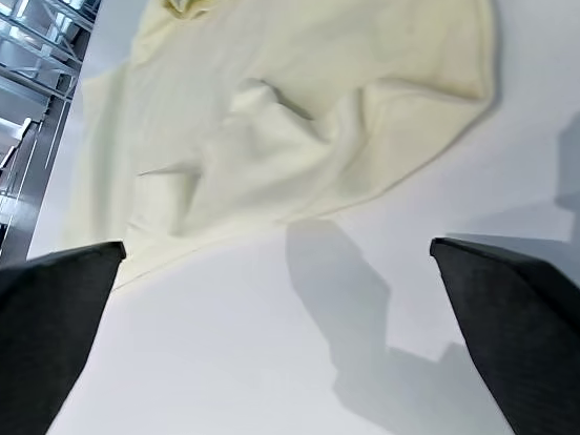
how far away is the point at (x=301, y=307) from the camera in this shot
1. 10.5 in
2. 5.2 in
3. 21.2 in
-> 2.
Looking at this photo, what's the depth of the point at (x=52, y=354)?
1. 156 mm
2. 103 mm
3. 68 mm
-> 3.
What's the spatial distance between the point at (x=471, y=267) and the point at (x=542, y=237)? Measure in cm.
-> 3.0 cm.
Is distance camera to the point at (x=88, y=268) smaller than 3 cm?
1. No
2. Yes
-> 1.
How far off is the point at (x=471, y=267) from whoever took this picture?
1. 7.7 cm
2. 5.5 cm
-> 1.
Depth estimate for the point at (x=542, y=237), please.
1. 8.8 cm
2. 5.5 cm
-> 1.
